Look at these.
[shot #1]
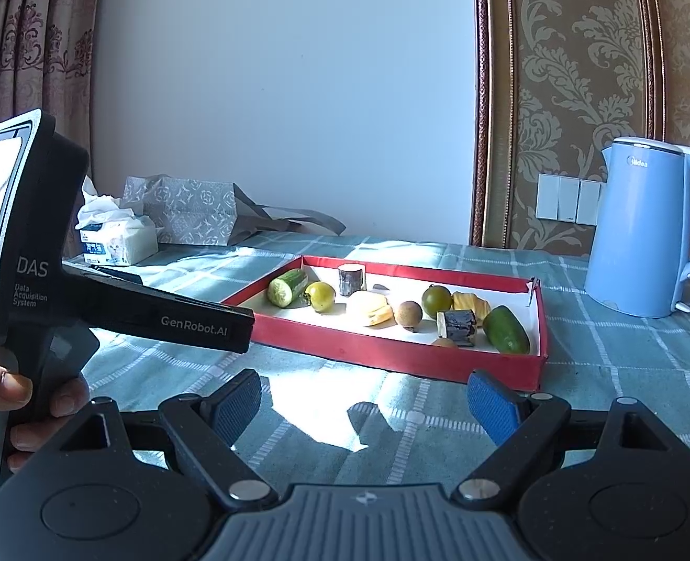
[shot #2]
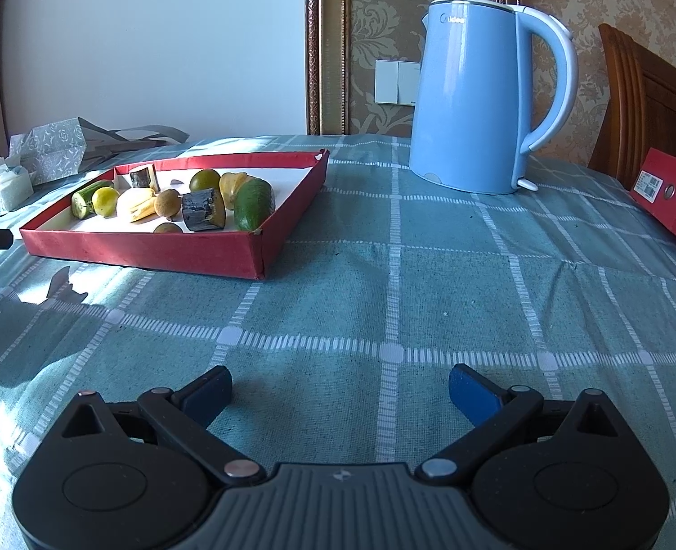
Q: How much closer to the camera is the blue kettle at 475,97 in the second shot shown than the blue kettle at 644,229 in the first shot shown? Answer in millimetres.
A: 84 mm.
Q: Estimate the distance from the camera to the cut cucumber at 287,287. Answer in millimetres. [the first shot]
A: About 452 mm.
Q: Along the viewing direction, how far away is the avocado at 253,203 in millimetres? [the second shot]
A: About 246 mm.
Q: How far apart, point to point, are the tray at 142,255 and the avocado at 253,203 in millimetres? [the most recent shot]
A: About 94 mm.
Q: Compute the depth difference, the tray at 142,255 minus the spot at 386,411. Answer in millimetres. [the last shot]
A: About 79 mm.
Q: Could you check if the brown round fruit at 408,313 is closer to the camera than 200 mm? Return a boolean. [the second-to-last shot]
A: False
